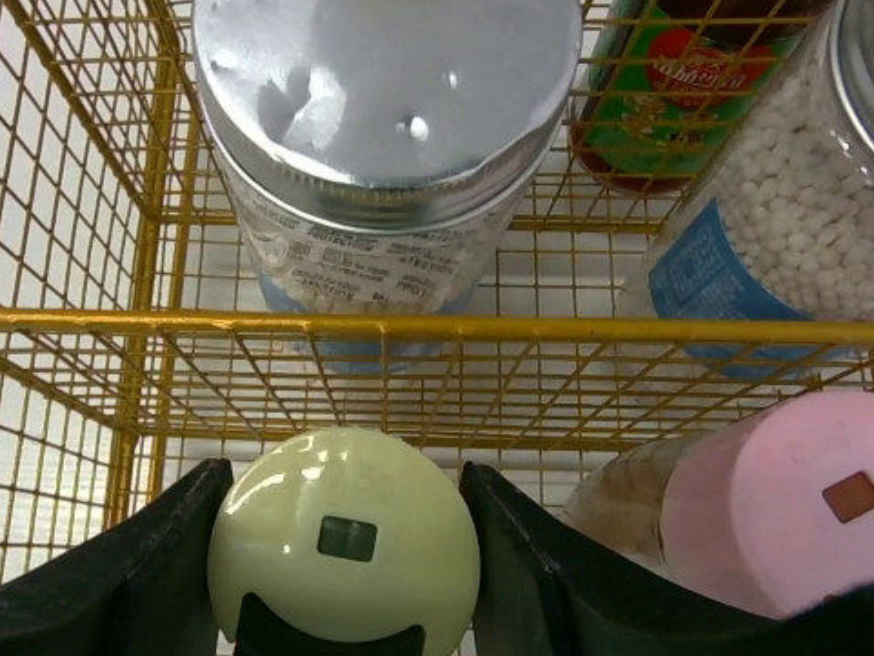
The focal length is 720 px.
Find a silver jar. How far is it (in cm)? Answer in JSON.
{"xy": [387, 53], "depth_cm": 9.8}
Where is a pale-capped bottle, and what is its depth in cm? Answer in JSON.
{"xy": [346, 571], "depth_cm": 10.4}
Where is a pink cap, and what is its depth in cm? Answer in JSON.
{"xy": [818, 504], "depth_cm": 12.2}
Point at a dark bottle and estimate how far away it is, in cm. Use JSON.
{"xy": [696, 71], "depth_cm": 18.2}
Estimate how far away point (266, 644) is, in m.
0.10
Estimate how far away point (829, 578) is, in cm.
11.8
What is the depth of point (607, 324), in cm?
11.9
